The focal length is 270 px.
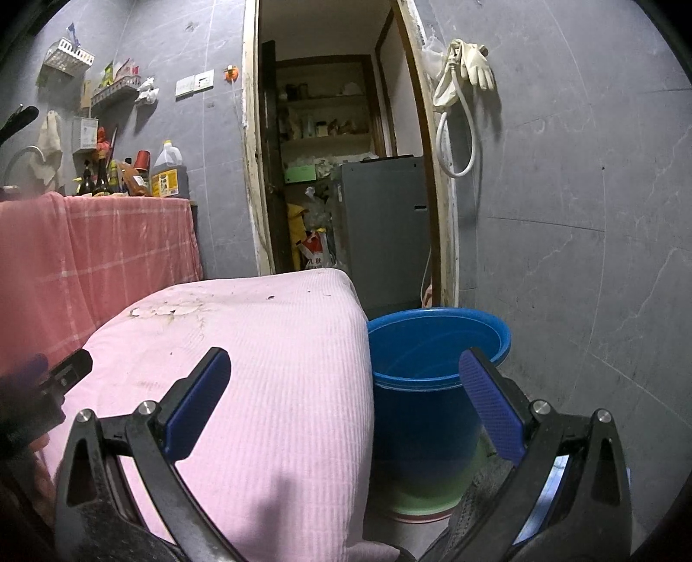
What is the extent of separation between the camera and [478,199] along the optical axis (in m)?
0.895

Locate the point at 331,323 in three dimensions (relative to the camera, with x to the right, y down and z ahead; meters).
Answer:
(-0.011, 0.055, 0.299)

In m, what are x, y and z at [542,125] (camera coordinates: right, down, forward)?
(0.546, -0.406, 0.475)

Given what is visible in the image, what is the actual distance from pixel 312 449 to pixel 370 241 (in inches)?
47.29

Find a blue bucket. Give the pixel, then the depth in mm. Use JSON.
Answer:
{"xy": [433, 367], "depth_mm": 506}

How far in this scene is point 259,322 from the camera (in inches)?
11.97

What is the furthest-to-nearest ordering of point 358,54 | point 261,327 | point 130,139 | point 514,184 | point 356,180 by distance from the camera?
point 358,54, point 356,180, point 130,139, point 514,184, point 261,327

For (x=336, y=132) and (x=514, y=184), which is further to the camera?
(x=336, y=132)

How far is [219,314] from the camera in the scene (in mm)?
328

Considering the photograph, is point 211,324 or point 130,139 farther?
point 130,139

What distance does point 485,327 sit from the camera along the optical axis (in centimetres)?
41.4

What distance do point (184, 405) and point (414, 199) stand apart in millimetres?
1372

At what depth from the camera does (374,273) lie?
4.439ft

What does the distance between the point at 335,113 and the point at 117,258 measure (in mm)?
2091

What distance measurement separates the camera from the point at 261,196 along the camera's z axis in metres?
0.900

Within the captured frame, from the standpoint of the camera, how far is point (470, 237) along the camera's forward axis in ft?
3.139

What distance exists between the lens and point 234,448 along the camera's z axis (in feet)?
0.463

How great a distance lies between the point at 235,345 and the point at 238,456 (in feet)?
0.442
